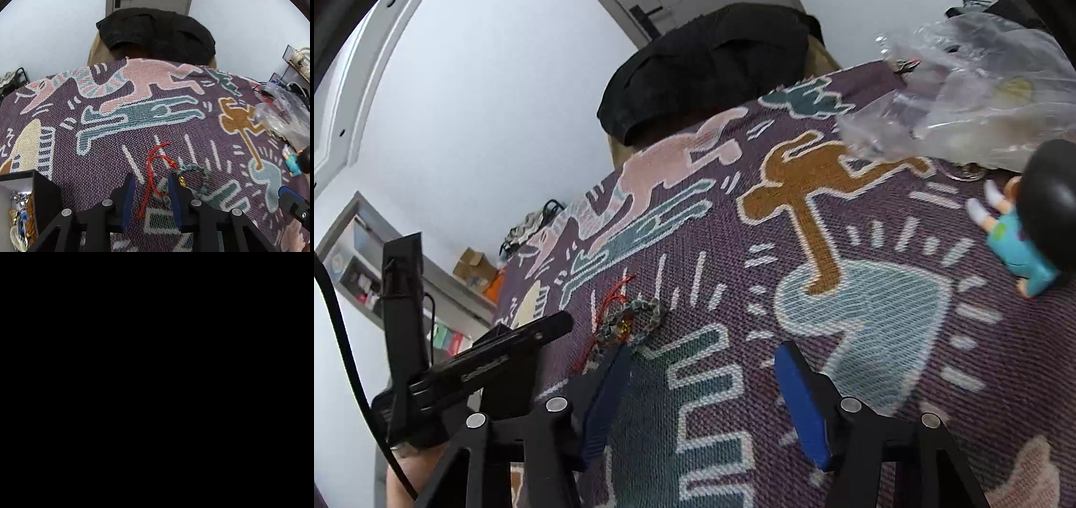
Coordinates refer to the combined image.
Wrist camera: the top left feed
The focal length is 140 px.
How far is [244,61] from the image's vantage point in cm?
76.6

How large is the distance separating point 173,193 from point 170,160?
3.29 inches

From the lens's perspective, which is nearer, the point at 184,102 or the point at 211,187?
the point at 211,187

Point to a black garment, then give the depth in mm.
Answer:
[156, 30], 427 mm

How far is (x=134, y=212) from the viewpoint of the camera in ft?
0.428

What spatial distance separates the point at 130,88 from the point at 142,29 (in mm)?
295

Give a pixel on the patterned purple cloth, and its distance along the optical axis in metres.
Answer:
[109, 155], 0.172 metres

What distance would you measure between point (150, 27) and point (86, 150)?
0.469 meters

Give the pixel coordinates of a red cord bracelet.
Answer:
(150, 182)

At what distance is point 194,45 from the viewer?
0.446 meters

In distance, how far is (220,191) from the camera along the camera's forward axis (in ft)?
0.523

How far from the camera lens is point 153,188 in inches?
5.98

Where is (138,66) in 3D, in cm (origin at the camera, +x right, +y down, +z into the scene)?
(-3.7, -13.8, 29.8)

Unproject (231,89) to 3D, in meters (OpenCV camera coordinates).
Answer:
(0.219, -0.111, 0.345)

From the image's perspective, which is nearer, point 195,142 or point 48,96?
point 195,142

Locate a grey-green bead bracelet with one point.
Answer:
[196,168]

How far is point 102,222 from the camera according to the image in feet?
0.181

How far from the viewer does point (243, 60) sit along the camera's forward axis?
770mm

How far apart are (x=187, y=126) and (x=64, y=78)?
286 mm

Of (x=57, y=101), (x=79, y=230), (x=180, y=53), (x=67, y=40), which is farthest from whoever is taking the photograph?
(x=67, y=40)

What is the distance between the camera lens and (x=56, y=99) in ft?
0.756

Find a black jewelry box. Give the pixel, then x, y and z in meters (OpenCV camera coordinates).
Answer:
[47, 198], at (-0.105, 0.066, 0.088)
